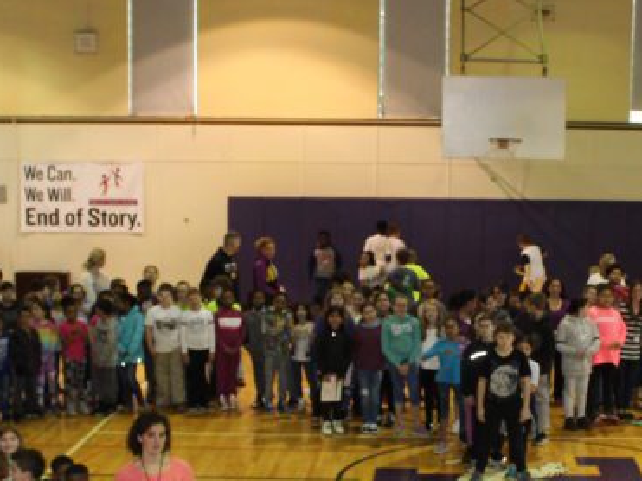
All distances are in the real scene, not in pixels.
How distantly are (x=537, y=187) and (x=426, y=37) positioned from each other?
107 inches

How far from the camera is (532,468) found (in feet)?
44.5

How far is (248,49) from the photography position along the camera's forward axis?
2165cm

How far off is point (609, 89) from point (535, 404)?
8282 mm

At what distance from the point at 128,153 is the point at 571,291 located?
269 inches

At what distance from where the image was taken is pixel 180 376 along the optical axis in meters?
16.2

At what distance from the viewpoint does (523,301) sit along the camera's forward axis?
48.6 feet

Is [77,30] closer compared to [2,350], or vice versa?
[2,350]

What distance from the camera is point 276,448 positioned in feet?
47.4

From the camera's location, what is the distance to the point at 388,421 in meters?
15.5

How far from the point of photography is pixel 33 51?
21977 millimetres

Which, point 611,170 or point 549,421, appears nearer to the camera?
point 549,421

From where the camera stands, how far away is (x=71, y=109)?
72.0 feet

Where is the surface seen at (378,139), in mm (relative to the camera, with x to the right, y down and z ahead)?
(849, -1476, 21475)

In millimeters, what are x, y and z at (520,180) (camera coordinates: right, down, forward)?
(2939, -883, 21385)

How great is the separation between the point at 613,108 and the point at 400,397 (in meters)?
7.29

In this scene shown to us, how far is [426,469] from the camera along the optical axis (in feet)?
44.4

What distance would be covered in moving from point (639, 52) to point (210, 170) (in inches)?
257

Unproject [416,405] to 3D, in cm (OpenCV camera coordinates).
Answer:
(106, 185, 1614)

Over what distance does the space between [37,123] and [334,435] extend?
8970 millimetres

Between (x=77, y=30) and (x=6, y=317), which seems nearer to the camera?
(x=6, y=317)
